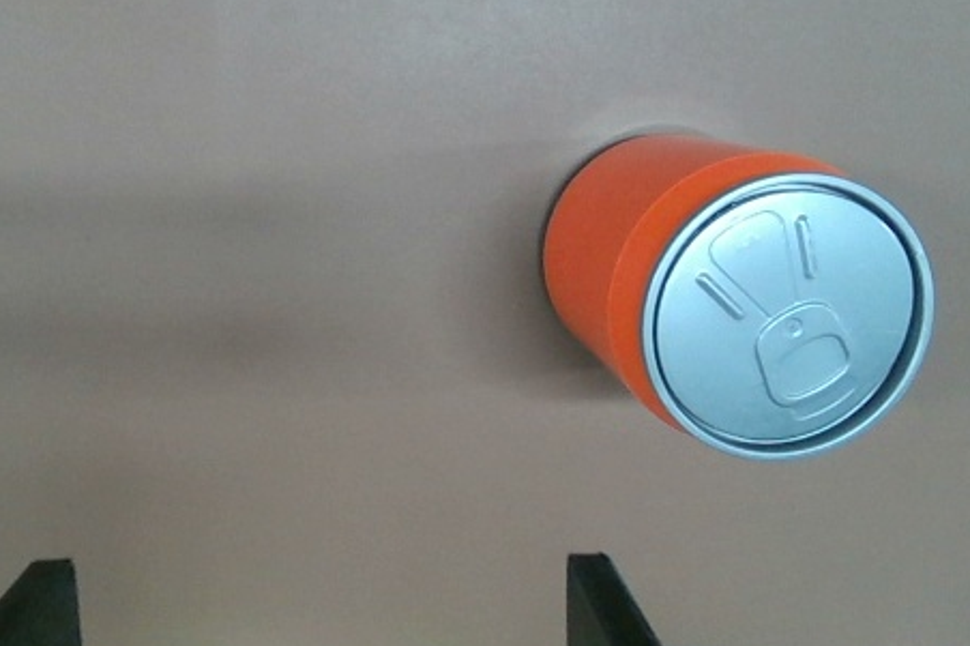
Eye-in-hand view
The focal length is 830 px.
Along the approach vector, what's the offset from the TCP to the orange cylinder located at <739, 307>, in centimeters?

Approx. 28.6cm.

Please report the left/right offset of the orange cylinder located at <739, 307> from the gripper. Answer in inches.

I'd say 8.2in to the right.

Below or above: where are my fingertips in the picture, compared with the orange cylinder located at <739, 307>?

The fingertips appear below the orange cylinder located at <739, 307> in the picture.

